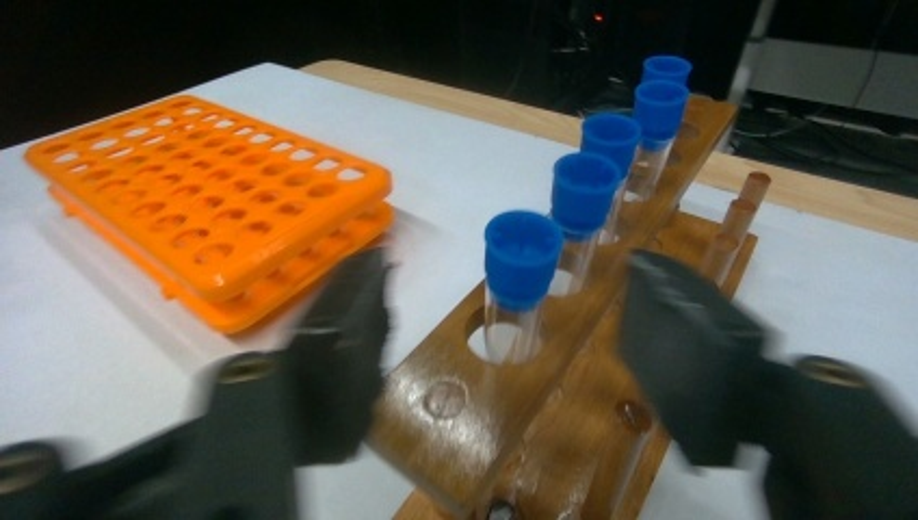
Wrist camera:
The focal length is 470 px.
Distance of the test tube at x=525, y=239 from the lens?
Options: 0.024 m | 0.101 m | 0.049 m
0.101 m
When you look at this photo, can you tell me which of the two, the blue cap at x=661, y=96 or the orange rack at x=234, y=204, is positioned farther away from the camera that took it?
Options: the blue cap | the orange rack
the orange rack
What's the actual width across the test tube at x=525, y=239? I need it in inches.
0.5 in
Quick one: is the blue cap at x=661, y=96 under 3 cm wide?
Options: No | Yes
Yes
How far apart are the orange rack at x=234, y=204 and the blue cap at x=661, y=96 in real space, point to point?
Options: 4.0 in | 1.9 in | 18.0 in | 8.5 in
8.5 in
